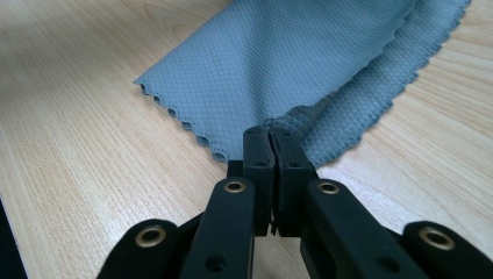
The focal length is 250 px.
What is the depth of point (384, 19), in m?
0.162
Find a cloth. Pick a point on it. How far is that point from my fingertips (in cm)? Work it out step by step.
Where the fingertips would meet: pixel (266, 154), depth ≈ 11.2 cm
Cloth: pixel (301, 66), depth ≈ 13.6 cm
Forward = object depth - fingertip depth = 13.6 - 11.2 = 2.4 cm
Right of the fingertips ≈ 2.1 cm
Down from the fingertips ≈ -4.6 cm
Distance = √(forward² + right² + down²) = √(2.4² + 2.1² + (-4.6)²) = 5.6 cm
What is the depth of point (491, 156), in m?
0.108
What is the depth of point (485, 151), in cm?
10.9
